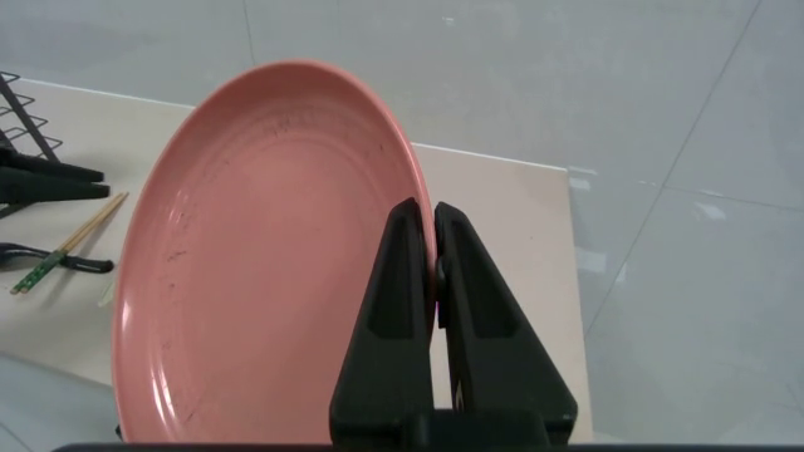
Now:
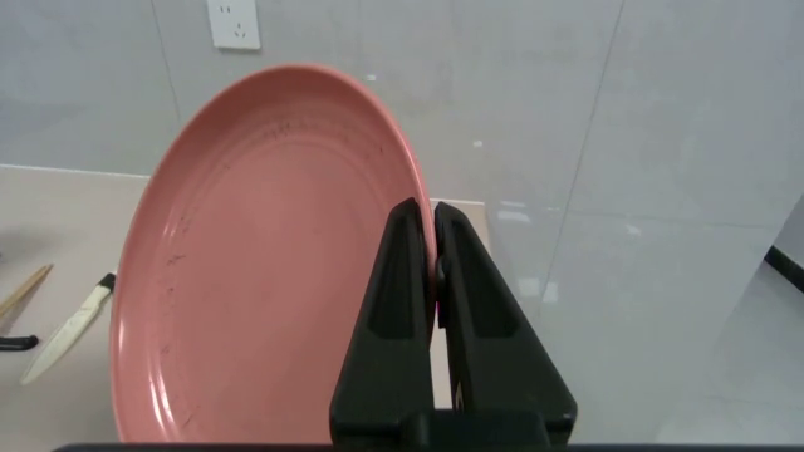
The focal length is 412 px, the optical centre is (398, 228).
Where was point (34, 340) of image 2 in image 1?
[110, 265]
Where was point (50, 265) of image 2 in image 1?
[126, 193]
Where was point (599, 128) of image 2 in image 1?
[725, 90]
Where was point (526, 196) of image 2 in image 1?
[618, 164]
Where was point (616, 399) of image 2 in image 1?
[679, 392]
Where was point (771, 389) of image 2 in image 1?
out of view
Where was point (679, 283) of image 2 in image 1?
[785, 280]
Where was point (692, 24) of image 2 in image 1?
out of view
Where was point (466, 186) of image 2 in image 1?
[549, 147]
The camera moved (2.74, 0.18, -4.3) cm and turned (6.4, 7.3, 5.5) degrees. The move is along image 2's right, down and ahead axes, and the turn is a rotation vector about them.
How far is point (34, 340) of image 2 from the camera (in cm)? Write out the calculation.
In image 1: (110, 265)
Lens distortion: small
Without the rotation = (110, 265) rotated by (-6.4, -7.3, -5.5) degrees = (24, 353)
Disparity in y = 353 - 340 = 13 px
Pixels from centre = 353 - 228 = 125 px
Depth = (focal length · move down - pixels from centre · move ahead) / disparity = (412 · 0.18 - 125 · (-4.3)) / 13 = (74.16 - (-537.5)) / 13 = 611.66 / 13 = 47.1 cm
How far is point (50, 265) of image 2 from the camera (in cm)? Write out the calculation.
In image 1: (126, 193)
Lens distortion: small
Without the rotation = (126, 193) rotated by (-6.4, -7.3, -5.5) degrees = (43, 269)
Disparity in x = 43 - 50 = -7 px, too small to triangulate
Estimated depth ≈ 59.2 cm
